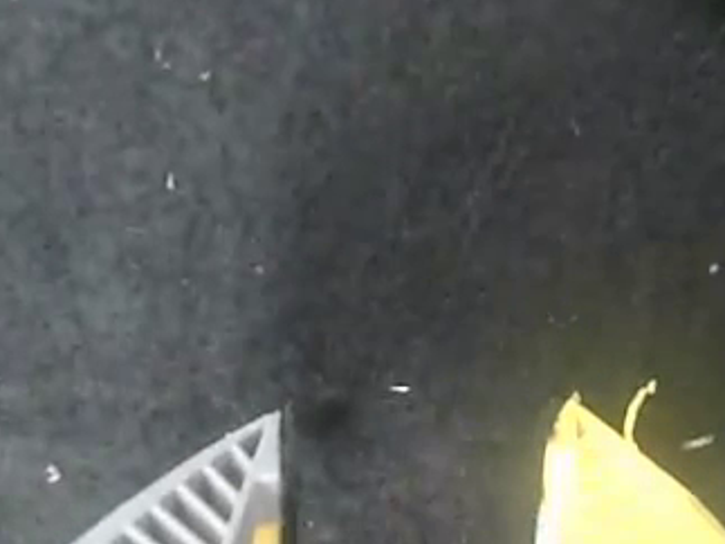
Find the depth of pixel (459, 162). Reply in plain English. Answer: I'd estimate 11.7 cm.
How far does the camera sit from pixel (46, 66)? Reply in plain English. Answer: 11.5 cm.
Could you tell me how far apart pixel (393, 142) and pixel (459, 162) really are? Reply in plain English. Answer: My estimate is 0.8 cm.
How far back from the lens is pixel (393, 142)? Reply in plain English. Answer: I'd estimate 11.7 cm.
